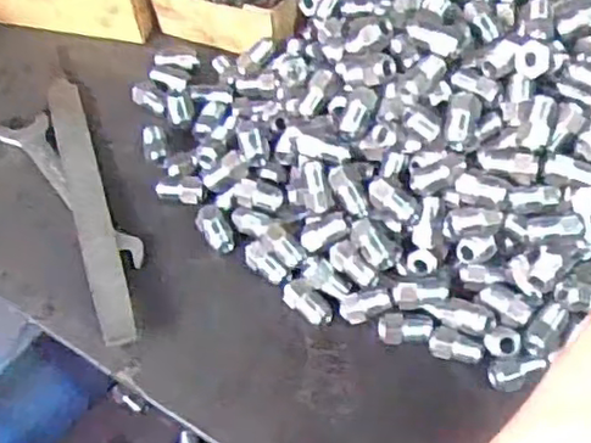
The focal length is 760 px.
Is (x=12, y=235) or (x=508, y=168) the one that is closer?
(x=508, y=168)

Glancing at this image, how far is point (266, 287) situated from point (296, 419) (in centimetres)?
9.5

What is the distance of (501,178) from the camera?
0.46 m

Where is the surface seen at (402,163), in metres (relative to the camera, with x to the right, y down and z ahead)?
(0.070, -0.038, 0.499)

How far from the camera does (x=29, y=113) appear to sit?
629 mm

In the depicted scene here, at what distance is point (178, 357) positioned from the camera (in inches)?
19.91

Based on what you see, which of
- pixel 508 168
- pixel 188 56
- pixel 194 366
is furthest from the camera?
pixel 188 56

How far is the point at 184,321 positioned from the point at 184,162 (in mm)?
122

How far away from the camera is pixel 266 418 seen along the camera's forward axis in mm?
474

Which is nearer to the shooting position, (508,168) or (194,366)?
(508,168)

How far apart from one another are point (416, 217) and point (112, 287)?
0.684 ft

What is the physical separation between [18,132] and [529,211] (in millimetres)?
392

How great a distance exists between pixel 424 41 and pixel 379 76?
38 millimetres

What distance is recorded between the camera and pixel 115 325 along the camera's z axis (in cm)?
50.5

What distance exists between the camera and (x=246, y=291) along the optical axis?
0.52 m

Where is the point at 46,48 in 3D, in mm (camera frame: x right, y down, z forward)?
(-212, -148, 691)

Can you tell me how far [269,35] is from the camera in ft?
2.03

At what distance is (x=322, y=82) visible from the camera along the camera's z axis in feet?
1.71

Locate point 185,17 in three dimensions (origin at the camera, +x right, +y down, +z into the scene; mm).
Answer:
(-89, -167, 652)

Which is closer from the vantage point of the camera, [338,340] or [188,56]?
[338,340]

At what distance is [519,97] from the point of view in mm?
479

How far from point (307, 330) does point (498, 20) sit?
0.810 feet

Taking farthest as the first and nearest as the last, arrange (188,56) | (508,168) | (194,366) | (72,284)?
(188,56) → (72,284) → (194,366) → (508,168)
